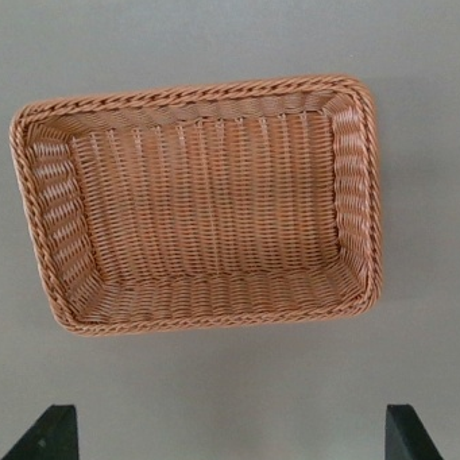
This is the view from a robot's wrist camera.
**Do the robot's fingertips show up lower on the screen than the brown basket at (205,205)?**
yes

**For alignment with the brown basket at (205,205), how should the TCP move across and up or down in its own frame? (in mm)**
left by 55 millimeters / up by 41 millimeters

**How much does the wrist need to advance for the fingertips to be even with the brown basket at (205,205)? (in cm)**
40.5 centimeters

